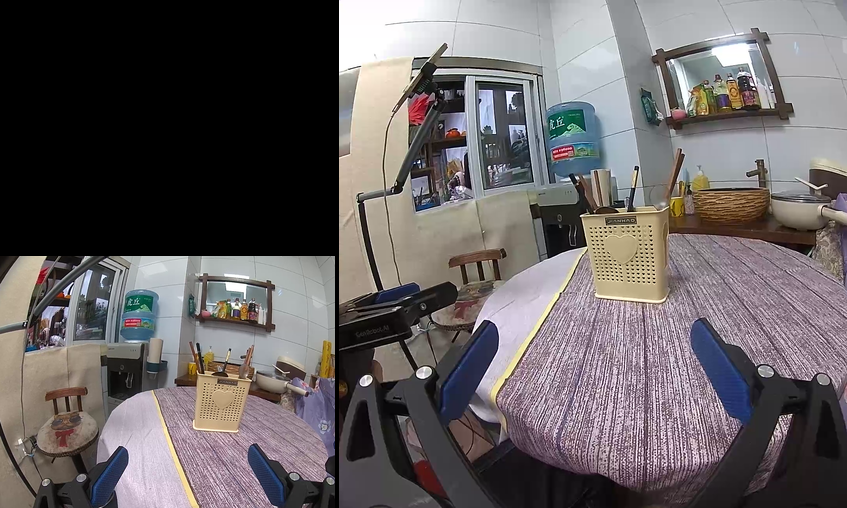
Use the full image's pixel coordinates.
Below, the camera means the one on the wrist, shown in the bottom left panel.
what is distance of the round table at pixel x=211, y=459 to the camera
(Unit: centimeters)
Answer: Around 29.0 centimeters.
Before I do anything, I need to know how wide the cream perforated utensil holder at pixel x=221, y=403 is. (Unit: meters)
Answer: Looks like 0.130 meters.
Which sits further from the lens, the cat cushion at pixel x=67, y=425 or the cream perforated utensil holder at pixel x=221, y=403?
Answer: It would be the cat cushion.
